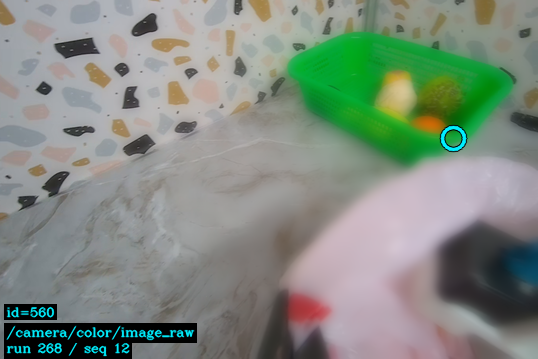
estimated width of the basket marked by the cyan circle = 346 millimeters
